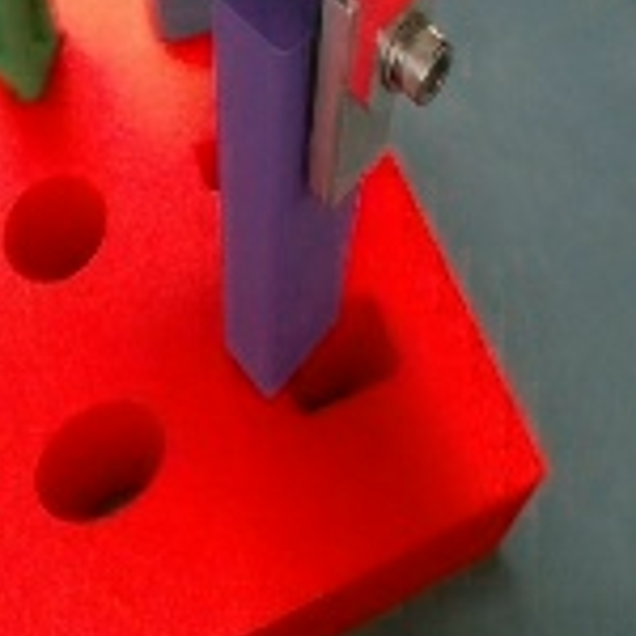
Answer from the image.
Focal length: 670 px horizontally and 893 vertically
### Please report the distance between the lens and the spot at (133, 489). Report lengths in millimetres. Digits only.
230

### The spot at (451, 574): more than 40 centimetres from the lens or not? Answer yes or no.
No.

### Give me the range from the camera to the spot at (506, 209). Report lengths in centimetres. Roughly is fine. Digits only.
31

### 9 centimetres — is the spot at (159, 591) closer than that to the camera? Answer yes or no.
No.

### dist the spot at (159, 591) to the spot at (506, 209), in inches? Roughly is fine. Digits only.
8

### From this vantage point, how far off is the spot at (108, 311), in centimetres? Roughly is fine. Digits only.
21

